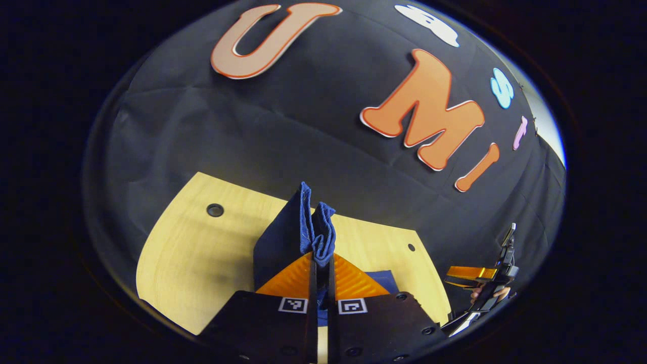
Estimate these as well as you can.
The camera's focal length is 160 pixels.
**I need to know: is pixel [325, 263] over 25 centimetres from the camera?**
Nope

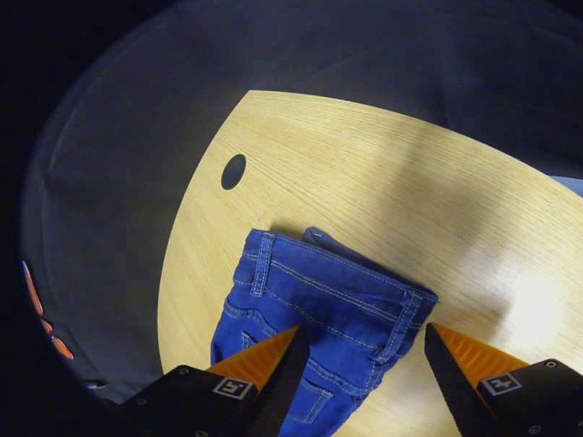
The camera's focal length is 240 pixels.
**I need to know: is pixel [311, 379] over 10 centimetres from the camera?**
Yep

